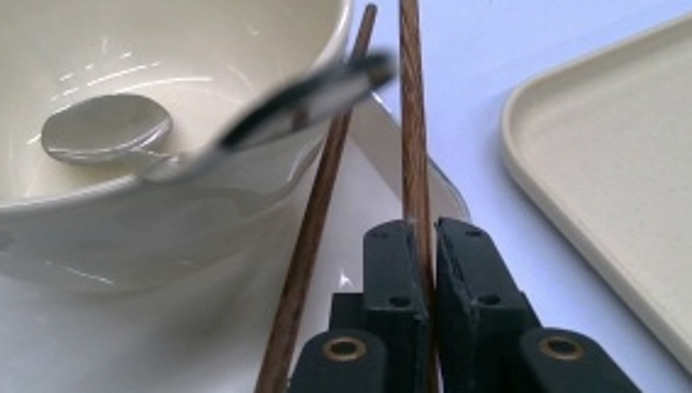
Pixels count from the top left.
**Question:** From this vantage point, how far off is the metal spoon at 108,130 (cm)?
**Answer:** 16.4 centimetres

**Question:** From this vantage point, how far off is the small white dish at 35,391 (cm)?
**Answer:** 13.2 centimetres

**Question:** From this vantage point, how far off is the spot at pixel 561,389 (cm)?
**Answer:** 5.9 centimetres

